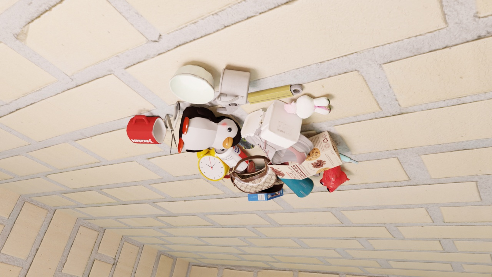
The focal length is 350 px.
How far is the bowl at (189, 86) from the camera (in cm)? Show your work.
Edges: (169, 84), (214, 84)
Physical size ≈ 11.4 cm
Apparent size = 214 − 169 = 45 px
Distance = focal length × physical size ÷ apparent size = 350 × 11.4 ÷ 45 = 88.7 cm
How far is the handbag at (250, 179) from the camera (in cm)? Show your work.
Edges: (229, 175), (276, 175)
Physical size ≈ 16.1 cm
Apparent size = 276 − 229 = 47 px
Distance = focal length × physical size ÷ apparent size = 350 × 16.1 ÷ 47 = 119.9 cm
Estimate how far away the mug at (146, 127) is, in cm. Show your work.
Edges: (126, 129), (166, 129)
Physical size ≈ 13.1 cm
Apparent size = 166 − 126 = 40 px
Distance = focal length × physical size ÷ apparent size = 350 × 13.1 ÷ 40 = 114.6 cm
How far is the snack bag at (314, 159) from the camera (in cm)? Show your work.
Edges: (275, 173), (336, 146)
Physical size ≈ 20.7 cm
Apparent size = √((336 − 275)² + (173 − 146)²) = 67 px
Distance = focal length × physical size ÷ apparent size = 350 × 20.7 ÷ 67 = 108.1 cm
